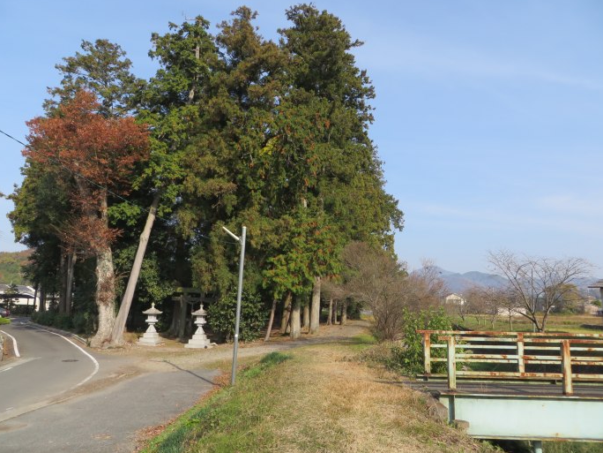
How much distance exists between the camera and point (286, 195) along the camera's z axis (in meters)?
28.3

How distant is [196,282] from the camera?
26238mm

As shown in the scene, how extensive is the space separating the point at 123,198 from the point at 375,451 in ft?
79.3

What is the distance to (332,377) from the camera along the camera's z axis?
10627mm

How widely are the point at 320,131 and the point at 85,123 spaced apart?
13.6 m

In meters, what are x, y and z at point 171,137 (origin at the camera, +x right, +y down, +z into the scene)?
(-7.72, -5.29, 25.70)

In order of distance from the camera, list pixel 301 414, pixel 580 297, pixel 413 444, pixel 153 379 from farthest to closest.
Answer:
pixel 580 297, pixel 153 379, pixel 301 414, pixel 413 444

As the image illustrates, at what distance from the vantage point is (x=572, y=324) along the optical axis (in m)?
39.7

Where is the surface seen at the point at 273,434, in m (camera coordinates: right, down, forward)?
(-0.41, 3.04, 6.33)

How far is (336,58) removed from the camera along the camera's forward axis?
30567 mm

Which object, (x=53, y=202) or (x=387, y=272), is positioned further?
(x=53, y=202)

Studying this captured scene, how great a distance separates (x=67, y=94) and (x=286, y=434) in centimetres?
3400

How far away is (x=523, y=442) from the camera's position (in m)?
9.56

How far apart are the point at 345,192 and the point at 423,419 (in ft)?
74.3

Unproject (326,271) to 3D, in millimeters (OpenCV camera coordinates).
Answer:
(1549, 2768, 26691)

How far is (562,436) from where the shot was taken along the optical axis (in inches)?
307

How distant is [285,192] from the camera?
92.4 feet

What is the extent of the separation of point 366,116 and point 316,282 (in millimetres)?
15856

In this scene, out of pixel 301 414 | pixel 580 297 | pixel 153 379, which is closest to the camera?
pixel 301 414

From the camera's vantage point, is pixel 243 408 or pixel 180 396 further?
pixel 180 396

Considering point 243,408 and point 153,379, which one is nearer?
point 243,408

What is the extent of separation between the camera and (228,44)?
27.8 meters

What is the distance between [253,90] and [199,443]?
2257 cm
